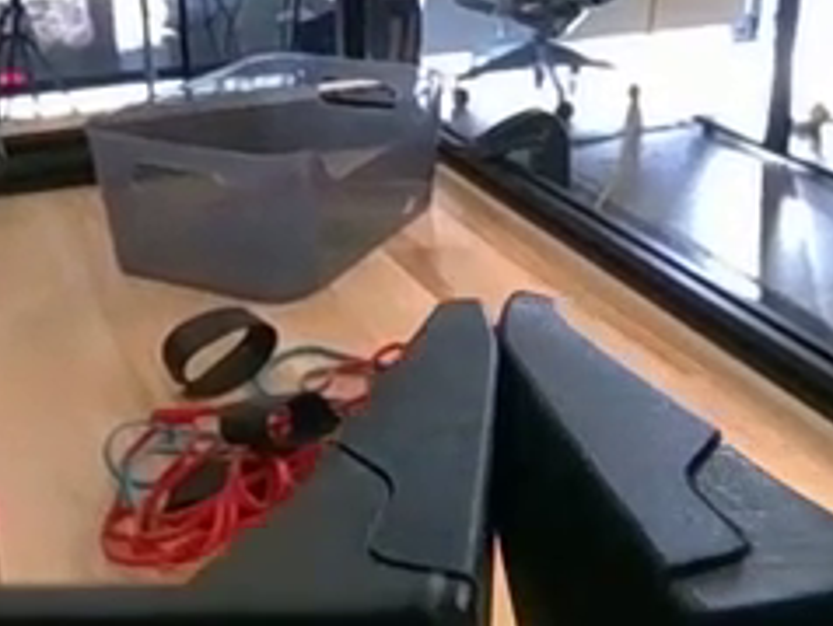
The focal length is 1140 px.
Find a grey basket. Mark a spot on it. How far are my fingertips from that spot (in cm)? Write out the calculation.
Where the fingertips would meet: pixel (503, 349), depth: about 10.9 cm
Grey basket: pixel (267, 173), depth: about 54.8 cm
Forward = object depth - fingertip depth = 54.8 - 10.9 = 43.9 cm
Right of the fingertips: about -7.1 cm
Down from the fingertips: about -1.0 cm
Total distance = sqrt(forward^2 + right^2 + down^2) = sqrt(43.9^2 + (-7.1)^2 + (-1.0)^2) = 44.5 cm
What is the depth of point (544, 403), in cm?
8.1
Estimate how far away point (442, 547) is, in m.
0.061
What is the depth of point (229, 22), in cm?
343.7
